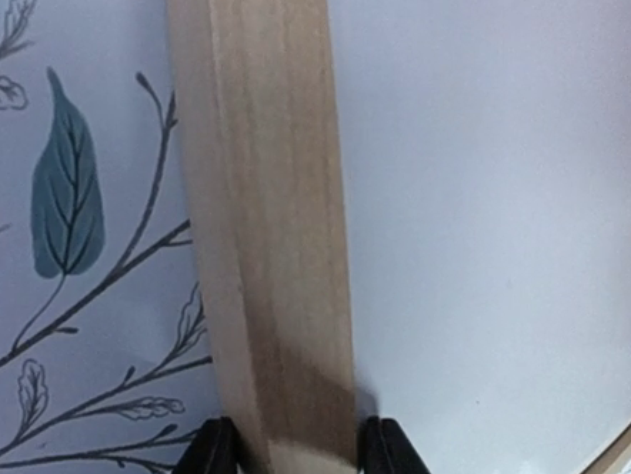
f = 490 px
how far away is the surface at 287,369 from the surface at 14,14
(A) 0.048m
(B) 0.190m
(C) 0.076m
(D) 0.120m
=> C
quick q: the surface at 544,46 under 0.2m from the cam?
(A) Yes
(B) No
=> A
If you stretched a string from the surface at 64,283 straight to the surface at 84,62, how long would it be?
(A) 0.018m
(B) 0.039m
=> B
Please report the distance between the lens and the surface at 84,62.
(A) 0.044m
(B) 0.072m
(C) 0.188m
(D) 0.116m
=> B
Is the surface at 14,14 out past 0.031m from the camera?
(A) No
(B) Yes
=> B
